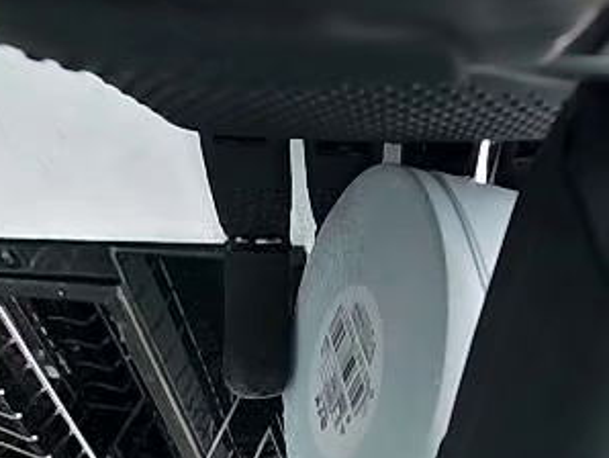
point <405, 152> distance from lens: 0.124 metres
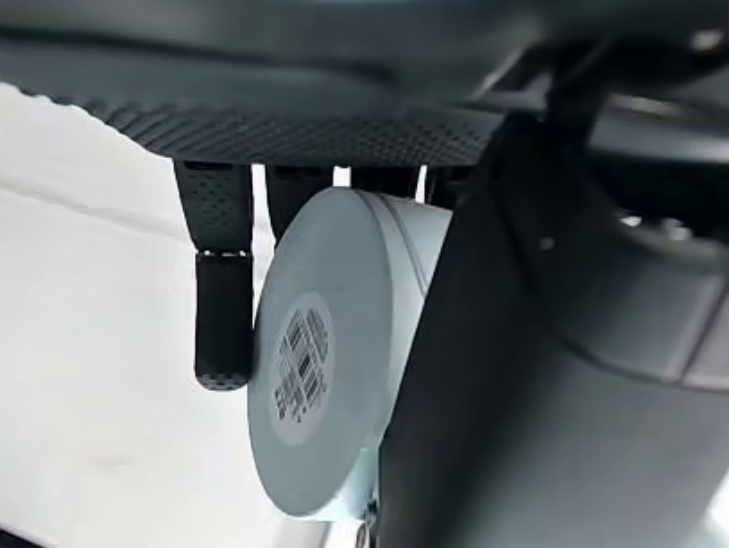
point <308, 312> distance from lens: 0.105 metres
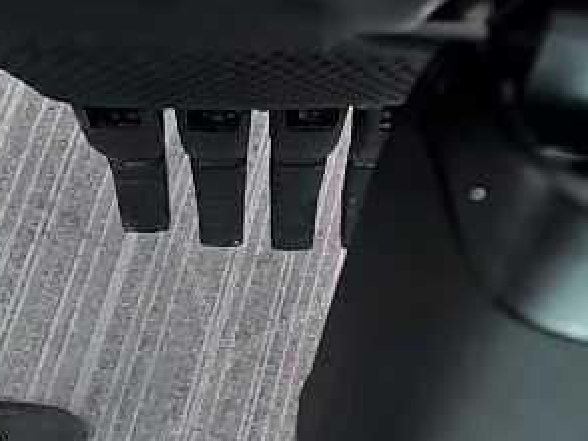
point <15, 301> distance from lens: 0.581 metres
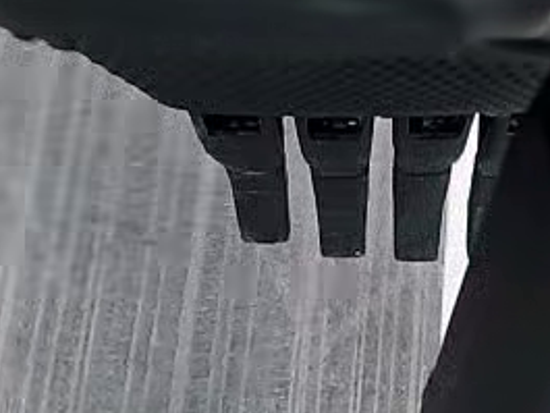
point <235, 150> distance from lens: 0.127 metres
